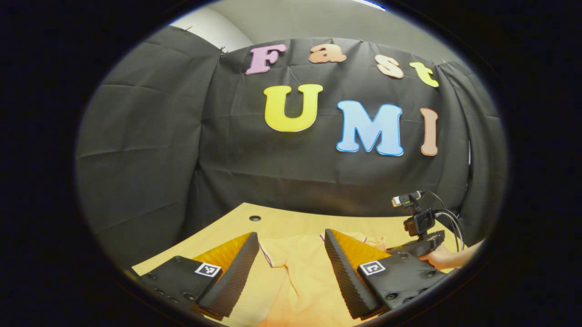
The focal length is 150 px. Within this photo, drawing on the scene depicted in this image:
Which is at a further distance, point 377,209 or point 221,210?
point 221,210

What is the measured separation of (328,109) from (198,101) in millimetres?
1002

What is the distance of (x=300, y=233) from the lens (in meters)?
0.56

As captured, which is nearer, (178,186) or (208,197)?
(178,186)

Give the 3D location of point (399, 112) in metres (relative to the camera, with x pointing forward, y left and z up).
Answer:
(0.630, -0.636, 0.367)

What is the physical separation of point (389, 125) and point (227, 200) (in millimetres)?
1171

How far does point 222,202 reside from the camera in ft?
3.08

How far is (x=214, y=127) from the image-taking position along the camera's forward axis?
0.92 meters

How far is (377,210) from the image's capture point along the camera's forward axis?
702 mm

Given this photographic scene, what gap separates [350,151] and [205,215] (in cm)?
119.0

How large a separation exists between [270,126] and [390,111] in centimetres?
73.1

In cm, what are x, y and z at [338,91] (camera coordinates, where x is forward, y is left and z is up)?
(73.1, -27.4, 50.8)

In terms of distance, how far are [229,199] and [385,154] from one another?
103.6 centimetres

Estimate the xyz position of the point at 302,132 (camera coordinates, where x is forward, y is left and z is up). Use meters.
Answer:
(0.788, -0.059, 0.216)

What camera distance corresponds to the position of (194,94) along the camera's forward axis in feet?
2.73

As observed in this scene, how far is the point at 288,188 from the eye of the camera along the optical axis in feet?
2.72

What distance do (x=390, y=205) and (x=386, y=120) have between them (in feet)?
1.82

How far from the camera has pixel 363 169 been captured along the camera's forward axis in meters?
0.72

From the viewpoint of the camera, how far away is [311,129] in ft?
2.55

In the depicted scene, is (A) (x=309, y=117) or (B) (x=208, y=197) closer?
(A) (x=309, y=117)

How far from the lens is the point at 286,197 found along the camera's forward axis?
838 mm
